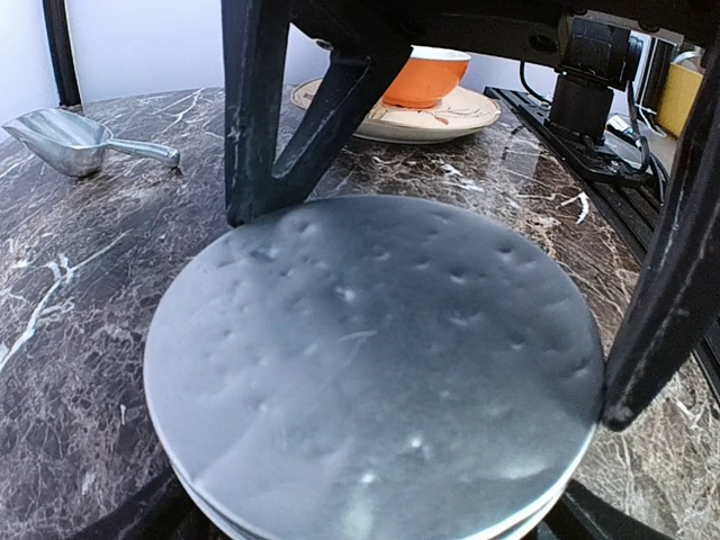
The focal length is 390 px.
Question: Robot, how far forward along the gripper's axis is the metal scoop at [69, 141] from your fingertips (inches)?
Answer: 7.9 in

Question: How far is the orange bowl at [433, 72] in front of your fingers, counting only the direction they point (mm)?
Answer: 290 mm

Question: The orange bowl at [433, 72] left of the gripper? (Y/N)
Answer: N

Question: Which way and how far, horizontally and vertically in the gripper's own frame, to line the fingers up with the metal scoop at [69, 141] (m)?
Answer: 0.232 m to the left; 0.085 m up

